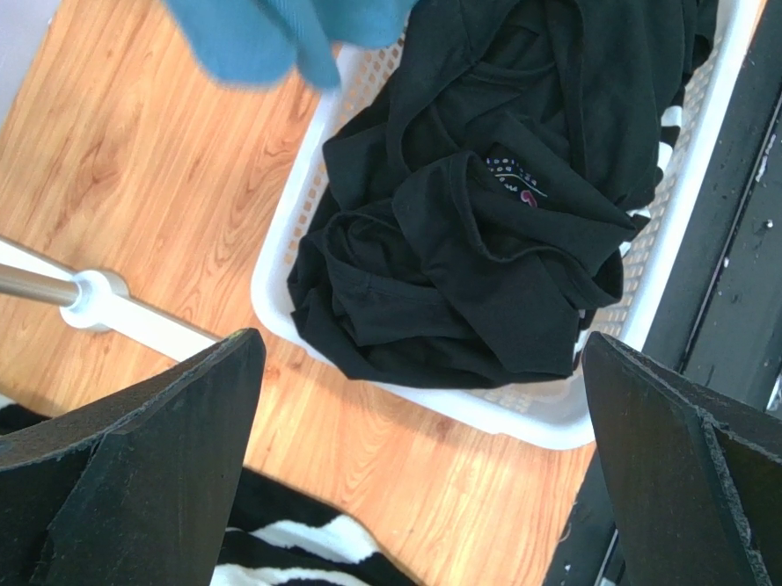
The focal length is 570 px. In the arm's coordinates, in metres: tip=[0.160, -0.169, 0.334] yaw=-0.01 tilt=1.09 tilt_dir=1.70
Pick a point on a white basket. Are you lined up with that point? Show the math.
White basket: at (537, 412)
Going straight down, the gripper lands at: (510, 371)
Error right in the picture ≈ 0.014 m
Error up in the picture ≈ -0.025 m
Picture right, in the arm's axes = (cos(yaw), sin(yaw)) = (cos(-0.01), sin(-0.01)) = (1.000, -0.010)
Picture up, in the arm's axes = (-sin(yaw), cos(yaw)) = (0.010, 1.000)
Move = error right * picture right + error up * picture up = 0.014 * (1.000, -0.010) + (-0.025) * (0.010, 1.000) = (0.014, -0.025) m
New position = tip + move = (0.160, -0.169) + (0.014, -0.025) = (0.174, -0.194) m
Length of the move = sqrt(0.014^2 + (-0.025)^2) = 0.029 m
Lined up (within 0.02 m)? 0.029 >= 0.02, so no
